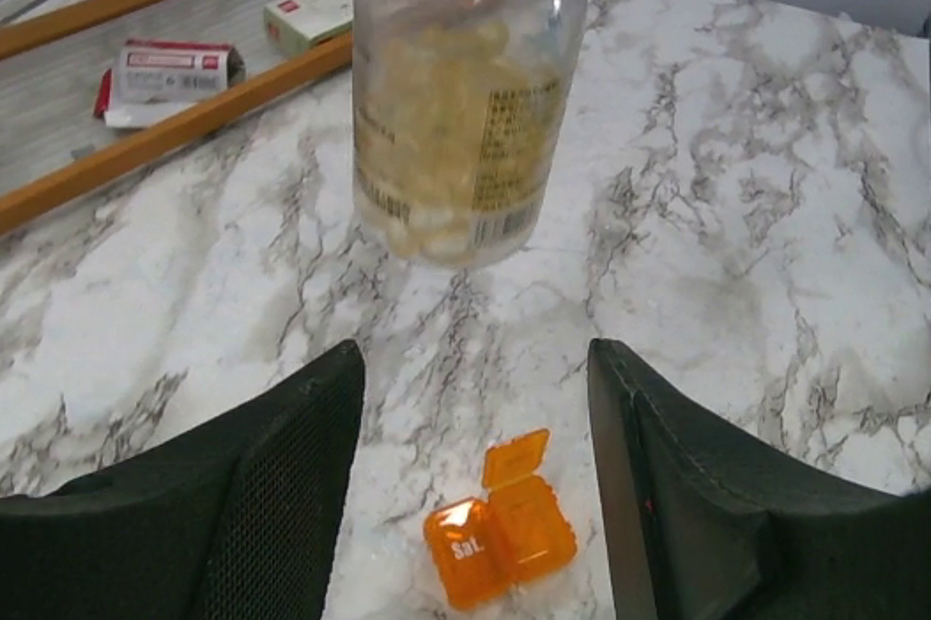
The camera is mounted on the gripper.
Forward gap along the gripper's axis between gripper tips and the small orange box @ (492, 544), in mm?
15
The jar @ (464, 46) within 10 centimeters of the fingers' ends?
yep
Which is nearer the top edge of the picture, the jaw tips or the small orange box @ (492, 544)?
the jaw tips
